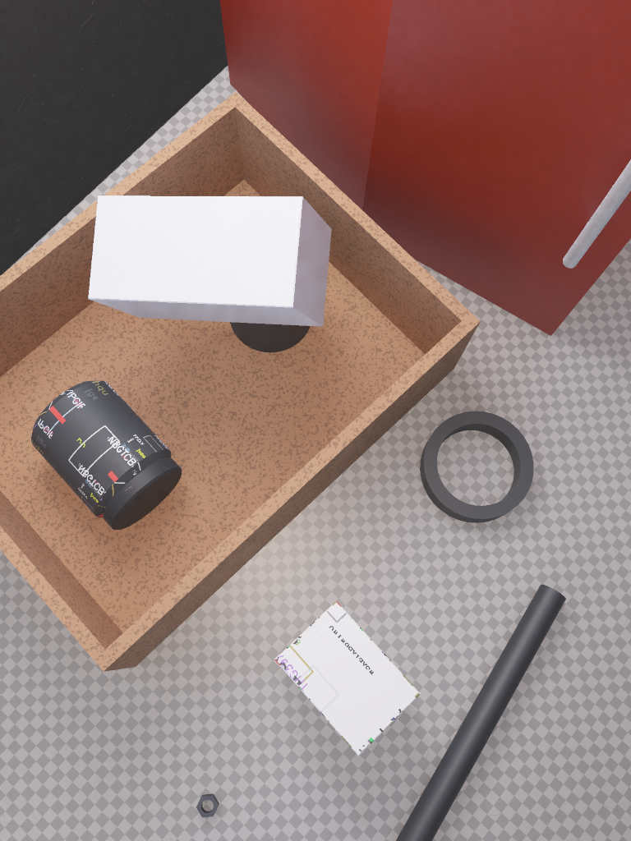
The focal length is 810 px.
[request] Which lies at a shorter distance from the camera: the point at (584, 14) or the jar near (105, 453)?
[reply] the point at (584, 14)
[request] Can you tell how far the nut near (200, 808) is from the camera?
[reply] 67.0 centimetres
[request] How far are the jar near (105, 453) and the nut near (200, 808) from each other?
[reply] 30.3 centimetres
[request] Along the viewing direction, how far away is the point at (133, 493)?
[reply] 66.3 centimetres
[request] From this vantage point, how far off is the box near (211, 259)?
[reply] 59.6 centimetres
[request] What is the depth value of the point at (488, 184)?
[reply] 64.0 centimetres
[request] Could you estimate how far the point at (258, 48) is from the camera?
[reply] 75.4 centimetres
